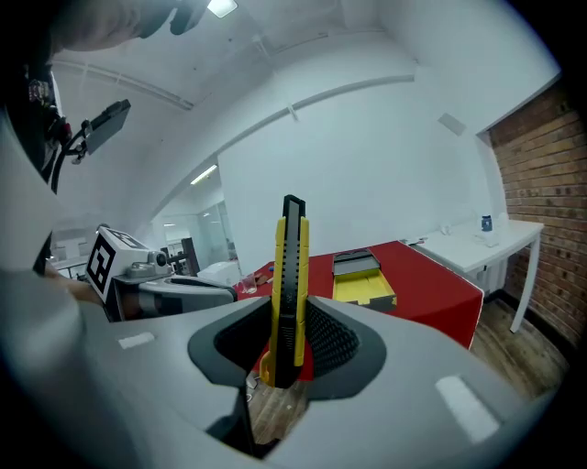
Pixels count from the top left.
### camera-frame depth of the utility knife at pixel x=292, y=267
109 mm

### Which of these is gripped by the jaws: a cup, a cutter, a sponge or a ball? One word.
Cutter

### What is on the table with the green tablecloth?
The tablecloth is red, not green.

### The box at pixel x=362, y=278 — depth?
550 mm

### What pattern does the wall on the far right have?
It has a pattern of reddish-brown bricks.

